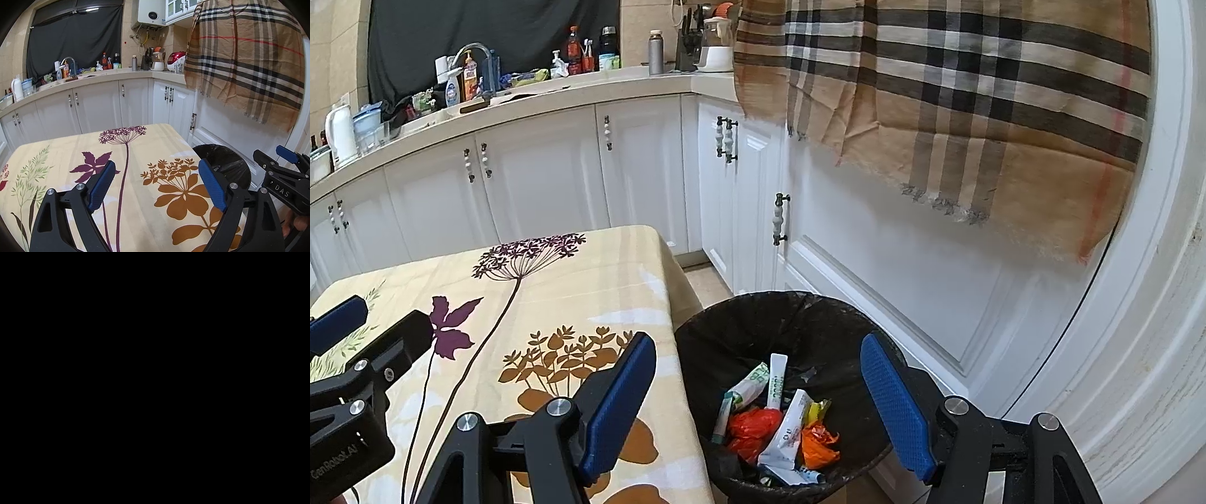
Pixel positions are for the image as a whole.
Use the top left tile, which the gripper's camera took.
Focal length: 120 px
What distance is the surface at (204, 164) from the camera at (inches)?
I'd estimate 3.8 in.
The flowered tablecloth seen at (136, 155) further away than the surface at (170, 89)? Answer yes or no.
No
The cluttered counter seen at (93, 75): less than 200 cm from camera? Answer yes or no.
Yes
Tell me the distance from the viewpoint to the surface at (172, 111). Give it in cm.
Roughly 95.6 cm from the viewpoint.
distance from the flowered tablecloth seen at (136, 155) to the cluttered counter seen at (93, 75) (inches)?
Somewhere around 37.2 in.
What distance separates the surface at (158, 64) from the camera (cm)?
119.9 cm from the camera.
